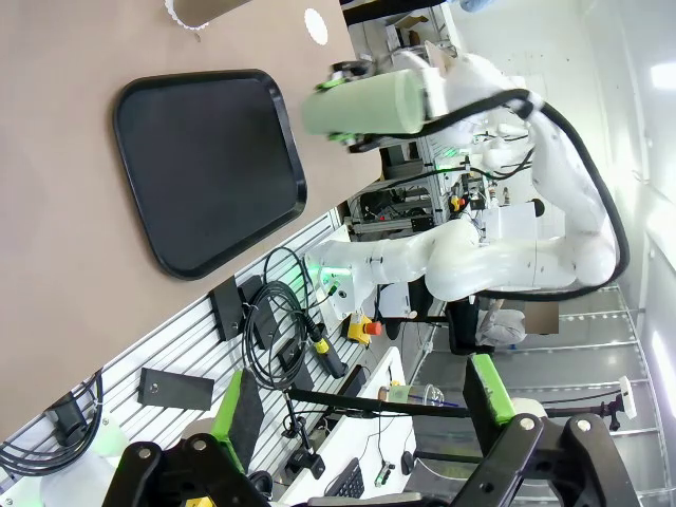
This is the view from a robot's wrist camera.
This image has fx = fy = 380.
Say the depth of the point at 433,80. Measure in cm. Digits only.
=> 53.3
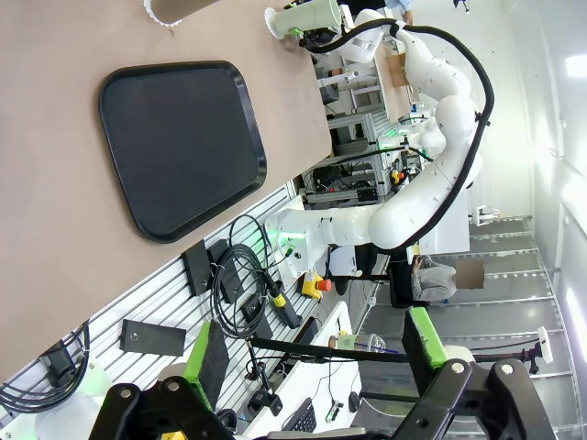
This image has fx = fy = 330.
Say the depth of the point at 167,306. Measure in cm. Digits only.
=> 63.5
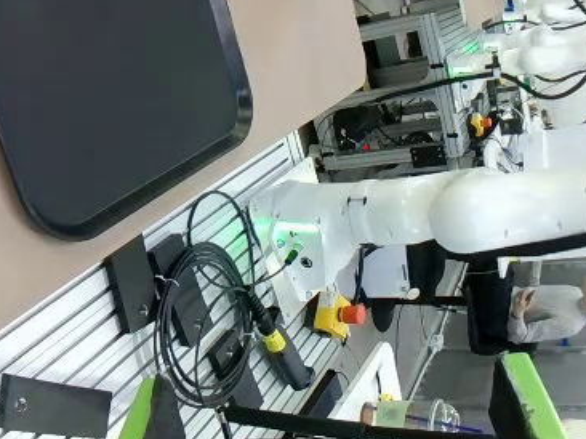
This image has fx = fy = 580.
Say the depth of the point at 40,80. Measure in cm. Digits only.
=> 44.2
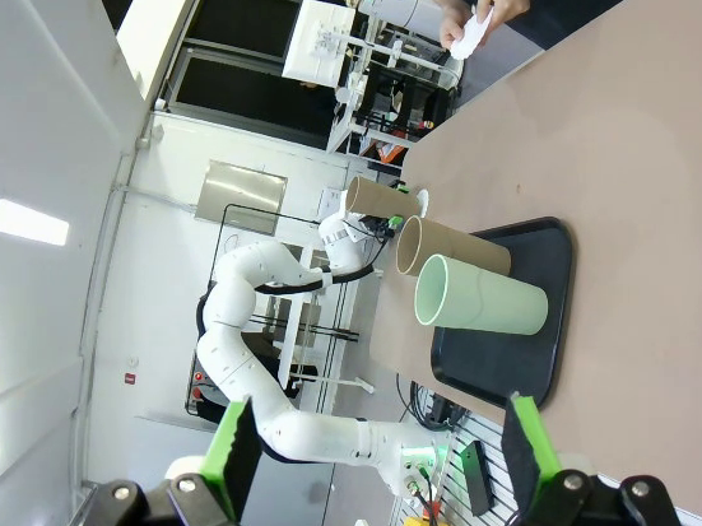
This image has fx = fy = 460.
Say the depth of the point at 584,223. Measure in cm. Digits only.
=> 52.4
